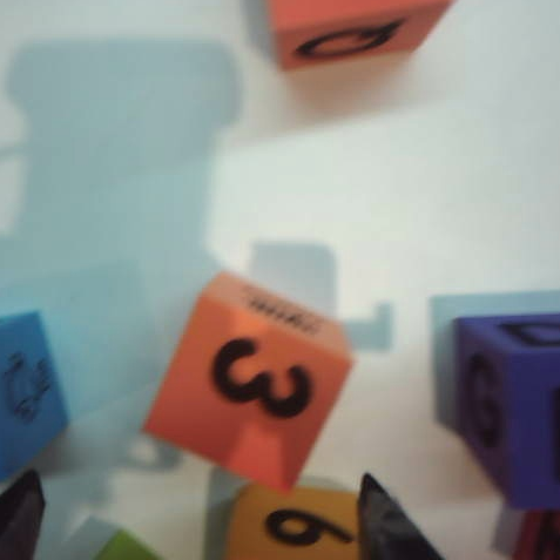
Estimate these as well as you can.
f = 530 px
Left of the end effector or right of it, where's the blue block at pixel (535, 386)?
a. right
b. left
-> a. right
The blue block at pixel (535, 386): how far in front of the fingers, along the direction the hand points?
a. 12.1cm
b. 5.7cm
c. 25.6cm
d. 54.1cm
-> b. 5.7cm
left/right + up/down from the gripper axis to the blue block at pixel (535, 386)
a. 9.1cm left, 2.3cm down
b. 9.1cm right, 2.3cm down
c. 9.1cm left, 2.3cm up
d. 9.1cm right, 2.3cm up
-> b. 9.1cm right, 2.3cm down
